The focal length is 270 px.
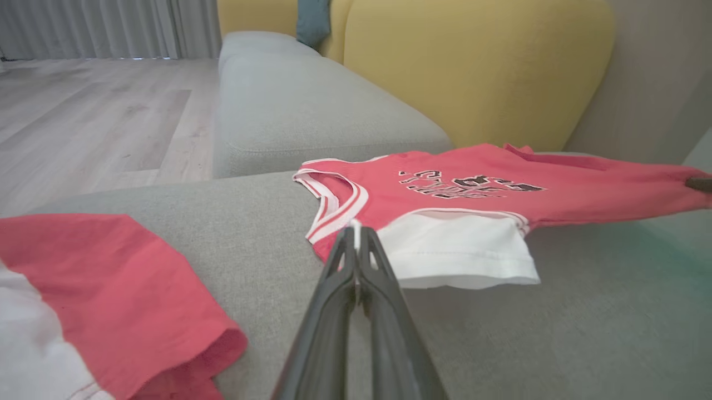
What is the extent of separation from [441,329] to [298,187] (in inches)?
9.29

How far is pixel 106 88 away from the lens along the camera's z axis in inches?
71.66

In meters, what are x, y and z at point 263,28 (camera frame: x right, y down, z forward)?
(-0.783, -1.540, 2.235)

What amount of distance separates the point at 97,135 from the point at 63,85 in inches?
46.80

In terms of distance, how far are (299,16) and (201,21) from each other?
1.83 m

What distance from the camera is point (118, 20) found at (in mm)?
2489

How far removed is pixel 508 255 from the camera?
14.8 cm

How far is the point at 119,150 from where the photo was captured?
3.719 feet

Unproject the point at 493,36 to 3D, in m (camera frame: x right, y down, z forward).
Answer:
(0.299, -0.385, 0.584)

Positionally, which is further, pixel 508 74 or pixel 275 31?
pixel 275 31

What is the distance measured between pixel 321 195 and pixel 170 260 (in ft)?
0.53

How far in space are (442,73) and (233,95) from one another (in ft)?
1.89

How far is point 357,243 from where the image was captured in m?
0.09

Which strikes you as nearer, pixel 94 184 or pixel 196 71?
pixel 94 184

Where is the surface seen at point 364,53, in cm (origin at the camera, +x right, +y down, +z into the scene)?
(3.2, -69.9, 118.4)

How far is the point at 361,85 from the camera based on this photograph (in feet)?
2.97

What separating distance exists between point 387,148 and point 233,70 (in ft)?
2.51

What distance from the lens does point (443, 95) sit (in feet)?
2.47

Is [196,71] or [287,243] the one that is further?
[196,71]

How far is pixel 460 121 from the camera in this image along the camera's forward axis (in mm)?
703

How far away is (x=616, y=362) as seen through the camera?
0.19 metres

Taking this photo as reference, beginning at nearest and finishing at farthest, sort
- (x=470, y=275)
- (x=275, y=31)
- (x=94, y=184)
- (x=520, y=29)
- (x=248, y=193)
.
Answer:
(x=470, y=275) → (x=248, y=193) → (x=520, y=29) → (x=94, y=184) → (x=275, y=31)

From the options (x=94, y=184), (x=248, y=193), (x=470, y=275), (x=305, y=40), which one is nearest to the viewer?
(x=470, y=275)
